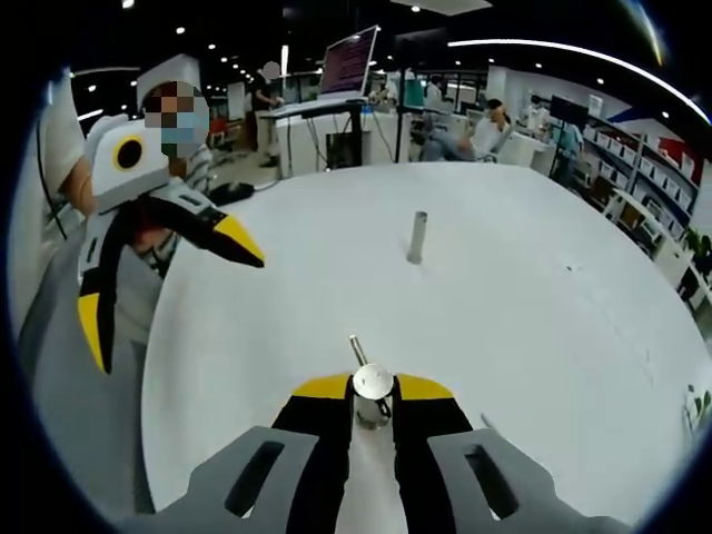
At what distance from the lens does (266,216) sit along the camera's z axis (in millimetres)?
362

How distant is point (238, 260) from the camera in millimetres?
152

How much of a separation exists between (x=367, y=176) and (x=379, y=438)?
0.49 m

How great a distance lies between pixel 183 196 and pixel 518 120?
5301 mm

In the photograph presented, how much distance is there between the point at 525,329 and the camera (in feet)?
0.66

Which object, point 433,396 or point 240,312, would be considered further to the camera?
point 240,312

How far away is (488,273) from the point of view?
0.875 ft

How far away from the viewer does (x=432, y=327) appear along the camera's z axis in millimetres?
209

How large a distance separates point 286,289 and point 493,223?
344 mm

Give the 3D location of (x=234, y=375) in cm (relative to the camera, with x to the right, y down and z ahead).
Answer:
(-11.4, 8.9, 16.4)

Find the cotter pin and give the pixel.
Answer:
(356,350)

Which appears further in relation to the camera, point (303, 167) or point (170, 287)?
point (303, 167)

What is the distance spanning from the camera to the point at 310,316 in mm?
216

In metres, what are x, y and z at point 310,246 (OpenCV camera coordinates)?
(-0.074, -0.032, 0.299)

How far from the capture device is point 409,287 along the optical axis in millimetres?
247

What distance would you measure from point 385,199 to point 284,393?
347 millimetres

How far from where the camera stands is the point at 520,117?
11.434 ft

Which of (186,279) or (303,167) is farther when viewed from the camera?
(303,167)
